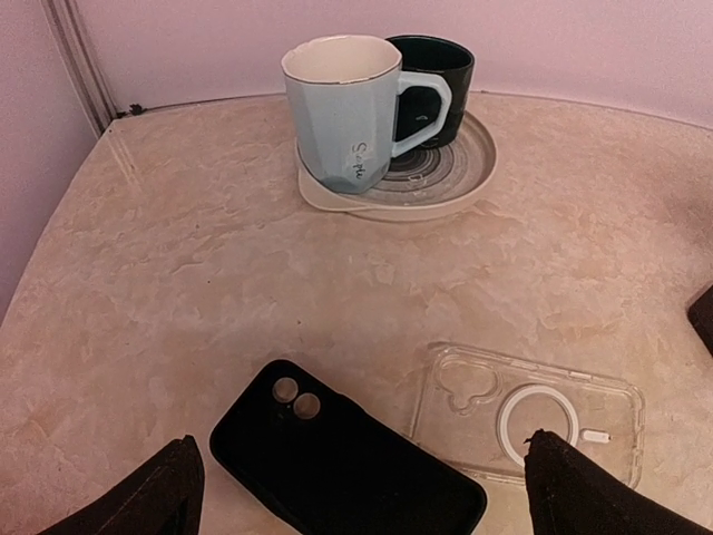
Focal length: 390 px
> Gripper needs to face the black mug seen at <427, 55>. What's the shift across and up/down?
Right: 6.8 cm, up: 12.3 cm.
> In gripper-forward terms, how far away is the black phone seen at <699, 311> from the tips?
14.0 cm.
> How far the fingers are from the black case seen at <335, 473>?
12.0 cm.
> Figure out whether the black phone seen at <699, 311> lies left or right of the hand.
Right.
> Report fingertip-to-pale blue mug seen at <360, 97> range.
20.9 cm.
> How far is the black mug seen at <427, 55> beyond where the jaws currently end, along the gripper axis?
33.1 cm.
